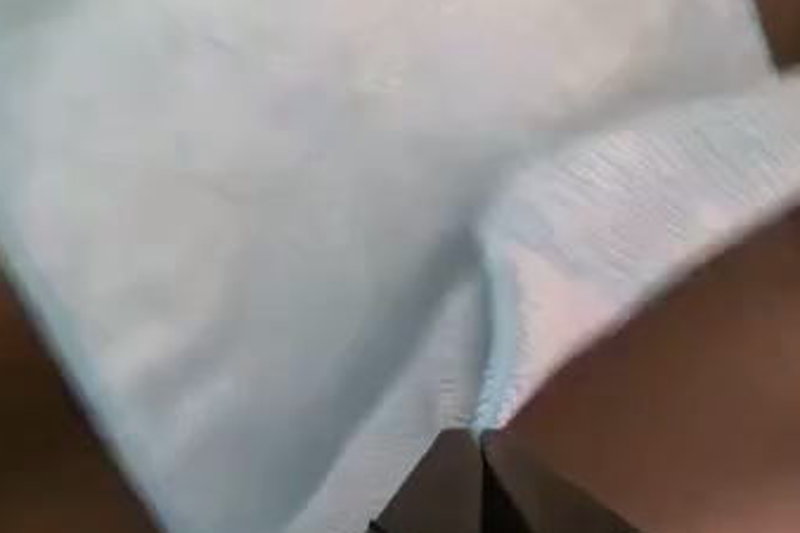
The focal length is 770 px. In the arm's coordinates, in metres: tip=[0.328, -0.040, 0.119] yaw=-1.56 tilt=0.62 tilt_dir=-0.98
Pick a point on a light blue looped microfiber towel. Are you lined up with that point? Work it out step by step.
Light blue looped microfiber towel: pixel (256, 100)
Going straight down, the gripper lands at: (222, 397)
Offset right in the picture ≈ 0.010 m
Offset up in the picture ≈ 0.084 m
Picture right, in the arm's axes = (cos(yaw), sin(yaw)) = (cos(-1.56), sin(-1.56)) = (0.011, -1.000)
Picture up, in the arm's axes = (-sin(yaw), cos(yaw)) = (1.000, 0.011)
Move = offset right × picture right + offset up × picture up = 0.010 × (0.011, -1.000) + 0.084 × (1.000, 0.011) = (0.084, -0.009) m
Goal = tip + move = (0.328, -0.040) + (0.084, -0.009) = (0.412, -0.049) m
Length of the move = √(0.084² + (-0.009)²) = 0.084 m
Lined up (within 0.02 m)? 0.084 ≥ 0.02, so no
